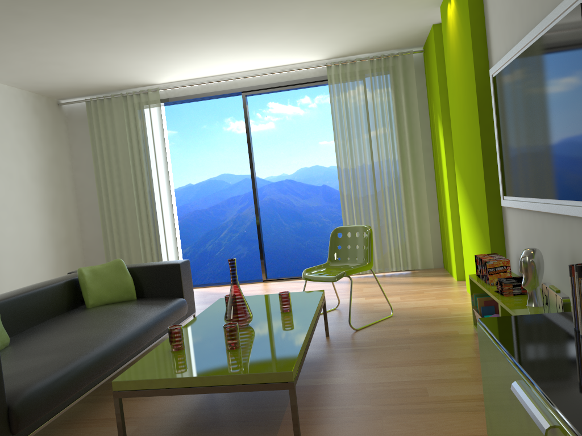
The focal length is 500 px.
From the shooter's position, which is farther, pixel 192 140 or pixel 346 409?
pixel 192 140

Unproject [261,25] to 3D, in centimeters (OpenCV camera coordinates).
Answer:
(-27, -175, 457)

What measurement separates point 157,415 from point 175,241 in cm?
393

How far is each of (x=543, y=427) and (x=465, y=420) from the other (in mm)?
1303

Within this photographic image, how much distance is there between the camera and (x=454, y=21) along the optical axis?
4.03 m

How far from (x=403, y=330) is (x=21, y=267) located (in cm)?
424

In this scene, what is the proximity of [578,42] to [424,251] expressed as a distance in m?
4.13

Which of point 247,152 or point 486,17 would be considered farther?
point 247,152

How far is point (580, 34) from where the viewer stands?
203 centimetres

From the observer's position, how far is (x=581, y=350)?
134cm

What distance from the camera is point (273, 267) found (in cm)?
1266

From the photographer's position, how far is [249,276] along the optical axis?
12.6 metres

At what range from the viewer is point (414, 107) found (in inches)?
233

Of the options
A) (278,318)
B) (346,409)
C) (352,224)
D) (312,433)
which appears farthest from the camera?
(352,224)

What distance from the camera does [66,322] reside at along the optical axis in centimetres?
343

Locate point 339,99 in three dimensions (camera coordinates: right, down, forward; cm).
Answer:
(58, -143, 604)

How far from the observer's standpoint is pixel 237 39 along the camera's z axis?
16.1 feet

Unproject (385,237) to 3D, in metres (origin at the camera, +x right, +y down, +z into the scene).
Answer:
(1.13, 0.23, 6.04)

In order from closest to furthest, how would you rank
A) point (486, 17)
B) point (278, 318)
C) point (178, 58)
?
1. point (278, 318)
2. point (486, 17)
3. point (178, 58)

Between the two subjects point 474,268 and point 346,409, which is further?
point 474,268

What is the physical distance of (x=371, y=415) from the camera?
2373 millimetres

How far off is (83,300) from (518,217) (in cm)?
330

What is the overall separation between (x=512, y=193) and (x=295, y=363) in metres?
1.87
